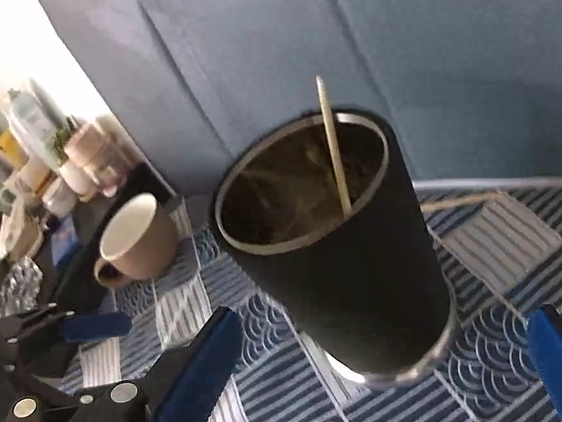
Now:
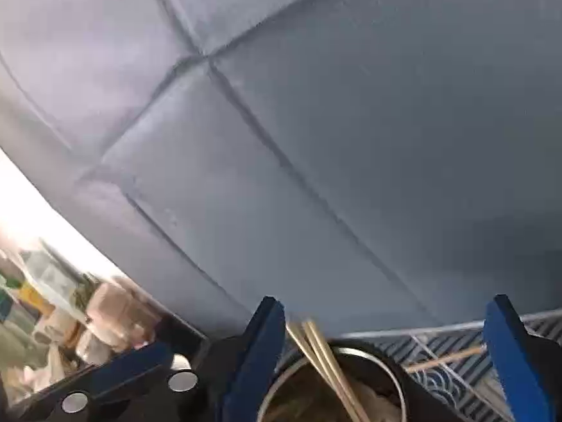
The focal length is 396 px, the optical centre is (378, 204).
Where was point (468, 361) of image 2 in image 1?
[440, 214]
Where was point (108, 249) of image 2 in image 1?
[102, 80]
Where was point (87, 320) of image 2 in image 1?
[61, 164]
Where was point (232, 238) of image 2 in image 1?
[236, 50]
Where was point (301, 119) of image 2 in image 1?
out of view
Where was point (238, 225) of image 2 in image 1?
[247, 33]
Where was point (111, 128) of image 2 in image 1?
out of view
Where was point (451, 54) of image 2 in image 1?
out of view
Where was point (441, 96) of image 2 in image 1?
out of view
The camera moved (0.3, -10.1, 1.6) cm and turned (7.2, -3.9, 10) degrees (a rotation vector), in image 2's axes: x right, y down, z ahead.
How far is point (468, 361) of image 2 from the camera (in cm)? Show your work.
Match in image 1: (440, 214)
Lens distortion: too large to triangulate
Depth ≈ 33.6 cm
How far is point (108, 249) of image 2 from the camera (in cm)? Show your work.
Match in image 1: (102, 80)
Lens distortion: too large to triangulate
Depth ≈ 40.8 cm
